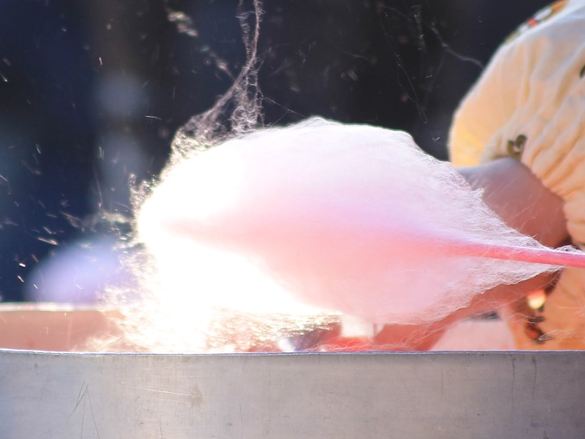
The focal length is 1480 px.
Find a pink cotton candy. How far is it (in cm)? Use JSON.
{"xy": [326, 226], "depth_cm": 62.2}
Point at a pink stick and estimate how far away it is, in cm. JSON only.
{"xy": [571, 261], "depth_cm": 61.8}
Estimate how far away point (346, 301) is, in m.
0.635
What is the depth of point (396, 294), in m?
0.635
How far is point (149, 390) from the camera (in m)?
0.531
